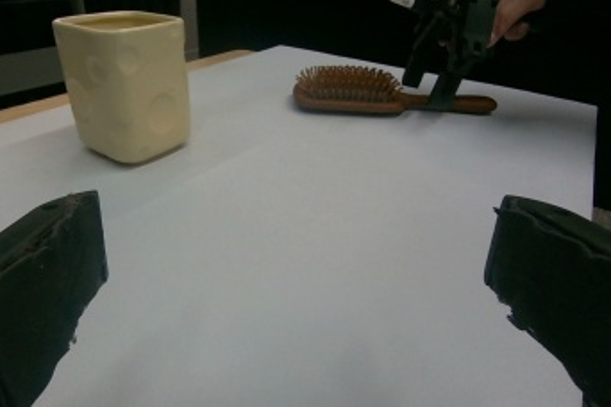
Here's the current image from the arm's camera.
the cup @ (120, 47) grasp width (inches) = 4
